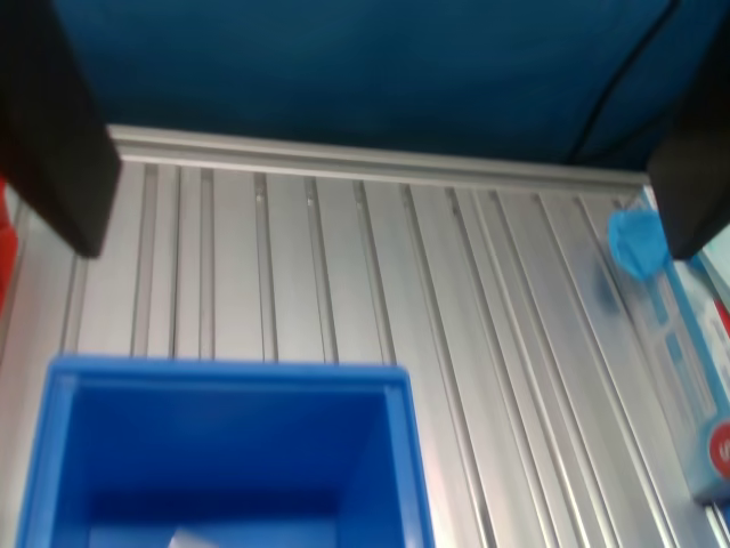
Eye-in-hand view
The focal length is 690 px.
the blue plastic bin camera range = 32.9 centimetres
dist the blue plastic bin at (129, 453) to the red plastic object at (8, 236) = 18.3 centimetres
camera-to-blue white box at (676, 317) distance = 49.3 centimetres
